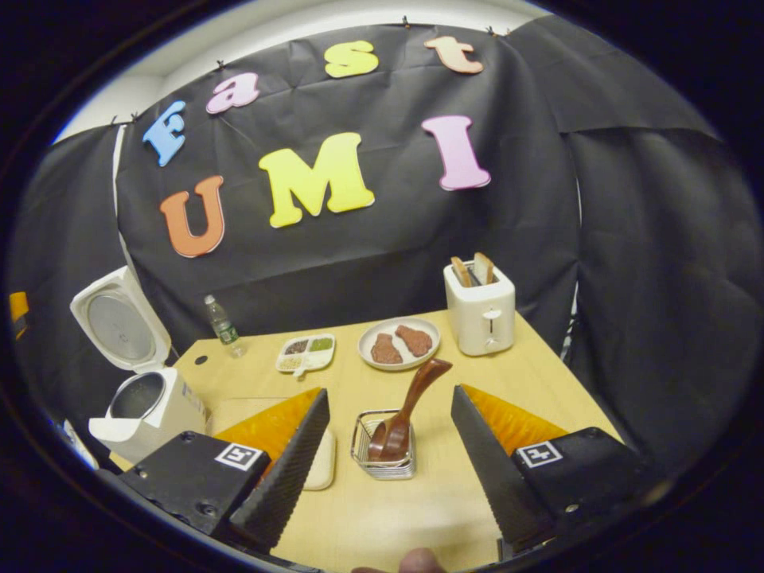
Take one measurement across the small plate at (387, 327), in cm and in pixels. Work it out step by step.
Actual span: about 20.5 cm
Edges: (358, 350), (439, 337)
Apparent span = sqrt((439 - 358)^2 + (350 - 337)^2) = 82 px
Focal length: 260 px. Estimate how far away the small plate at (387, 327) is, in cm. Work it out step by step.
Depth = focal length * actual span / apparent span = 260 * 20.5 / 82 = 65.0 cm
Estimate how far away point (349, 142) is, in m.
0.703
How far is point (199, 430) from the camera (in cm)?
32.9
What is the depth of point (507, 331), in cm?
48.7
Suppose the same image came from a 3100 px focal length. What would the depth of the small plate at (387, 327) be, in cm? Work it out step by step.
Depth = focal length * actual span / apparent span = 3100 * 20.5 / 82 = 775.0 cm
